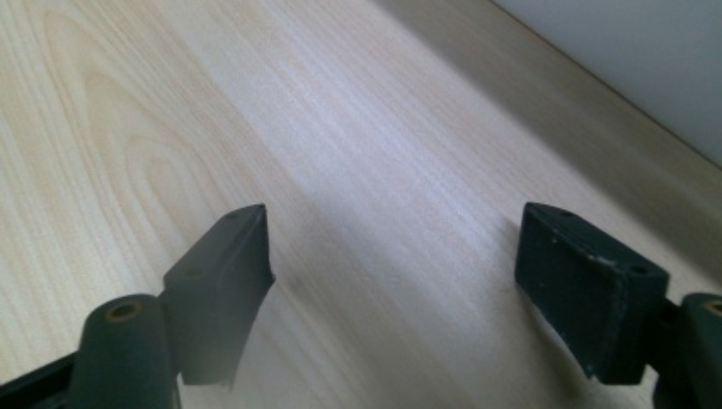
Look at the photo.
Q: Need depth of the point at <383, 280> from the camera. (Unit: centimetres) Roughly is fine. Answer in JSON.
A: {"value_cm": 11}
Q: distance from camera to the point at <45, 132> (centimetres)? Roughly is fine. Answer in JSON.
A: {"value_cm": 14}
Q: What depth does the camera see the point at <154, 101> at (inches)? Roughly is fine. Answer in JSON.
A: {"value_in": 5}
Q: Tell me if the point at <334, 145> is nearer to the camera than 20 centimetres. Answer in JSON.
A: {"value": true}
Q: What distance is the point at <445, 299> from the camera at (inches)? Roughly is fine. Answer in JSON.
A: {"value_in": 4}
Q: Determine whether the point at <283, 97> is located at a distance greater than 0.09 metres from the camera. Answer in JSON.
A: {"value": true}
